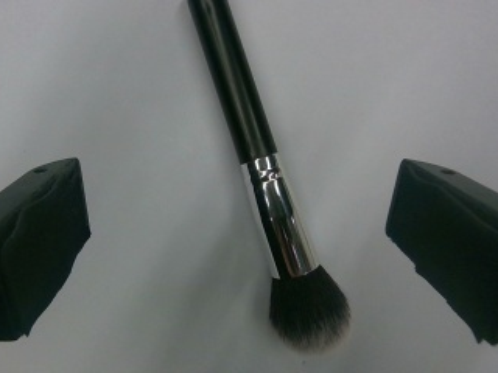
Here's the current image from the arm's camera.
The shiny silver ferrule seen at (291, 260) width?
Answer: ~1.7 centimetres
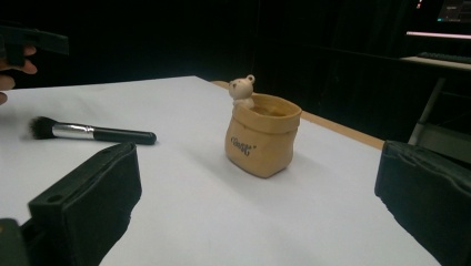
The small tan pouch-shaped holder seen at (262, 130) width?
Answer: ~7.5 centimetres
